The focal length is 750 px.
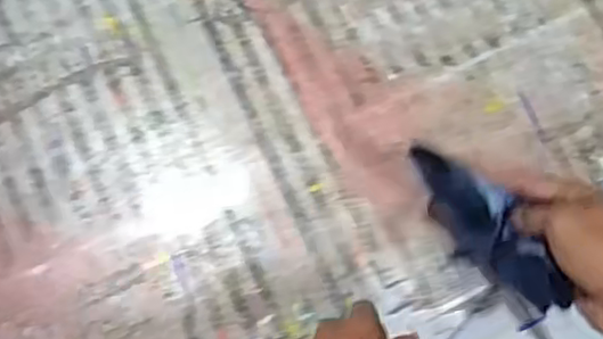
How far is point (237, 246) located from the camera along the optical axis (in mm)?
665

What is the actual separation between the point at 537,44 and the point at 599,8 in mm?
75

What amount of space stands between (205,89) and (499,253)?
0.307m

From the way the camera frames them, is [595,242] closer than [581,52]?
Yes

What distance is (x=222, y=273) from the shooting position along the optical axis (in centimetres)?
66.0

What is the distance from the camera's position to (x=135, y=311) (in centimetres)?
65.3

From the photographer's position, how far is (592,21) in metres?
0.702

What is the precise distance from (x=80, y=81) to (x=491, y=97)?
383 millimetres

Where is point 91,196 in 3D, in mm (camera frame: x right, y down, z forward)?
(-189, 24, 680)

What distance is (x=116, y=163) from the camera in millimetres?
687

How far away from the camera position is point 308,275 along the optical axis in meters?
0.662

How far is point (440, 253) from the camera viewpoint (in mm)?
664

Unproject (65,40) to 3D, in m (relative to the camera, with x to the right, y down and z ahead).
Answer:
(-0.222, -0.122, 0.714)

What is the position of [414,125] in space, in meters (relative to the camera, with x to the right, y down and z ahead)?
(0.105, -0.041, 0.696)

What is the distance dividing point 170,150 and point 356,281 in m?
0.206

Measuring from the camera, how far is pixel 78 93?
2.304ft

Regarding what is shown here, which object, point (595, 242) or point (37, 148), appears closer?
point (595, 242)

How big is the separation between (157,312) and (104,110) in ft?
0.632

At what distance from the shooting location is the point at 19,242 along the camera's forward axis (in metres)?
0.673

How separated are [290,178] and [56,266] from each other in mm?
220
